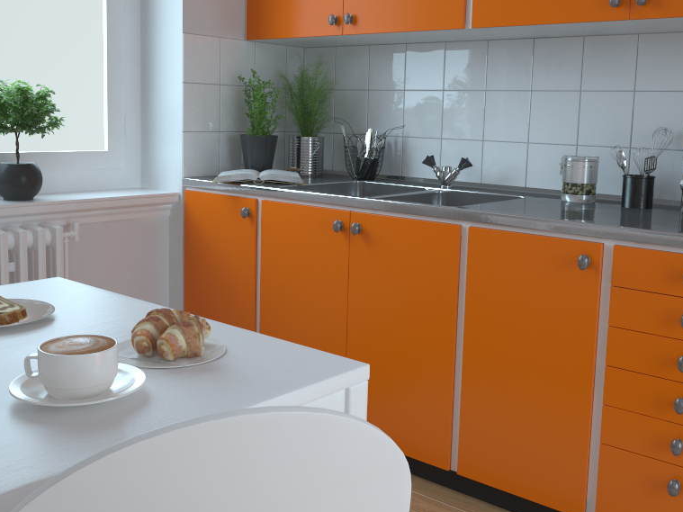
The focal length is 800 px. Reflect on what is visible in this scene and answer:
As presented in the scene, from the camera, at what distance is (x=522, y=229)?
7.15 ft

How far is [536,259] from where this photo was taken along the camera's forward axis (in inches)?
84.6

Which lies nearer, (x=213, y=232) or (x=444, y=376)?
(x=444, y=376)

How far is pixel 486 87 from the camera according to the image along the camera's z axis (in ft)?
9.62

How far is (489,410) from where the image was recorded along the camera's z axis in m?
2.30

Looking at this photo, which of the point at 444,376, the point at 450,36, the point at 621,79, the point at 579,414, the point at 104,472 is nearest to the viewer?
the point at 104,472

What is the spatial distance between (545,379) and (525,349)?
10cm

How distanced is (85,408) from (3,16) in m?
2.21

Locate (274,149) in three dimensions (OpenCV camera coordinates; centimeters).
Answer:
(-27, -42, 314)

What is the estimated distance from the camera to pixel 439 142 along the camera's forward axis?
10.2 feet

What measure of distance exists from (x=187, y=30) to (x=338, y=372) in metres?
2.24

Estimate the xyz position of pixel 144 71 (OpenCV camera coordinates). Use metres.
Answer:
(-0.79, -0.74, 3.17)

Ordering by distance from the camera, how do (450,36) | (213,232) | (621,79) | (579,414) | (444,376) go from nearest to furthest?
(579,414) → (444,376) → (621,79) → (450,36) → (213,232)

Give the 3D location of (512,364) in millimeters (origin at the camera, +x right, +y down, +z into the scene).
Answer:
(478, 303, 2239)

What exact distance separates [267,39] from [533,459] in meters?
1.88

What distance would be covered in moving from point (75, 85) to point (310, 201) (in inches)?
41.1

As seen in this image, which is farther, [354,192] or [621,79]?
[354,192]

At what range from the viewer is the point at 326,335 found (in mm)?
2690

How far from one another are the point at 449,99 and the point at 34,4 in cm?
155

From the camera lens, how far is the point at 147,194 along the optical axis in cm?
300

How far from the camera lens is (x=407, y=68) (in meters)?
3.15

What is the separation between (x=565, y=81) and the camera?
273 centimetres

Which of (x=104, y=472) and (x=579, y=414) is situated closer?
(x=104, y=472)
